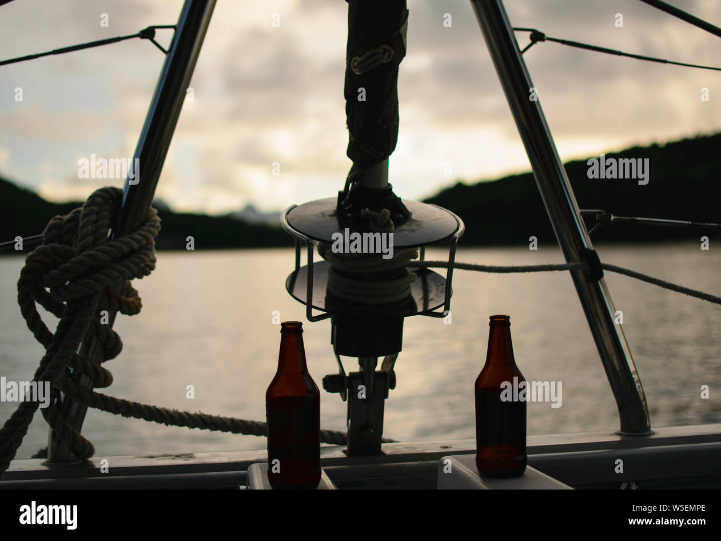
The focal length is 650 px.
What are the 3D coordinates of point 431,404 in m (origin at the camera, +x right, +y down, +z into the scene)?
(1.01, 1.89, 9.17)

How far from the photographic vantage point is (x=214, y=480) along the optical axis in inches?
43.3

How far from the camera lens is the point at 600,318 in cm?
126

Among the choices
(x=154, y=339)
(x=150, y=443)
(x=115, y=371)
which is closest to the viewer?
(x=150, y=443)

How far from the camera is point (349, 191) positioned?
40.8 inches

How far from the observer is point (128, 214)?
1124mm

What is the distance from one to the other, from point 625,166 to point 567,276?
2923cm

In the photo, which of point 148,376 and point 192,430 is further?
point 148,376

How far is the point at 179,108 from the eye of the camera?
1.15 m

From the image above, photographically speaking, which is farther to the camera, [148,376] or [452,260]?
[148,376]

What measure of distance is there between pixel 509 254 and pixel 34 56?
41461 millimetres

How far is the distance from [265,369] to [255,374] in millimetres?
608

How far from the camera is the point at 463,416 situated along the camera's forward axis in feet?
28.1

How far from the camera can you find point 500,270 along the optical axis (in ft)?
4.28

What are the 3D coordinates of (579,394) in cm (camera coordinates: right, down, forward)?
(338, 192, 1004)

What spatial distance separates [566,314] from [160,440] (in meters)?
13.0

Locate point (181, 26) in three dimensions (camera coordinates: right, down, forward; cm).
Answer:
(-31, -42, 112)

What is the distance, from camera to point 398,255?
99 cm

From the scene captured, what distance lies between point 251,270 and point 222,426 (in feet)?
149

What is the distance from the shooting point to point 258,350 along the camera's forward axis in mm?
14101

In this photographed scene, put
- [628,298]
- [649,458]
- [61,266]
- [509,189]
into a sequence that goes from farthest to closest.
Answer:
[509,189] > [628,298] > [649,458] > [61,266]

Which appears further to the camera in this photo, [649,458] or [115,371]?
[115,371]

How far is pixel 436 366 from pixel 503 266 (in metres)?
10.4
